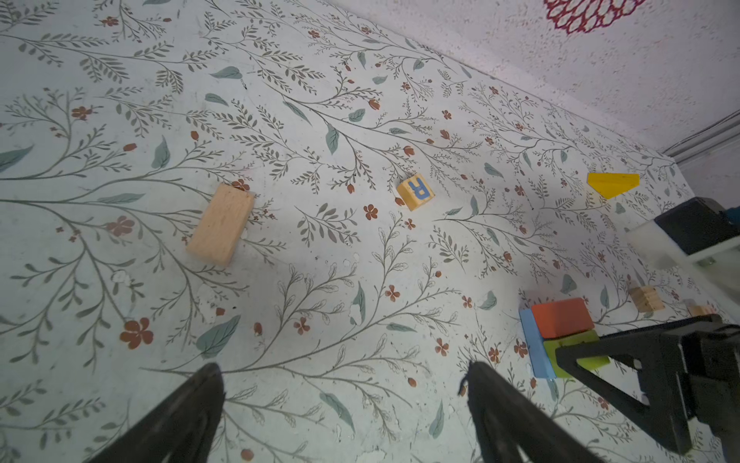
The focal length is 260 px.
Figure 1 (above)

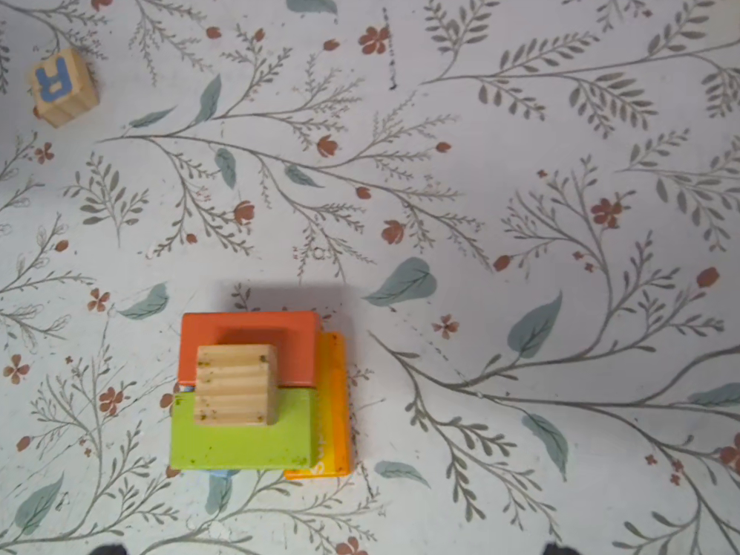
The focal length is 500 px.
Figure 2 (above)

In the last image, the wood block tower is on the left.
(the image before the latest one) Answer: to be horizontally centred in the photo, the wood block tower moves left.
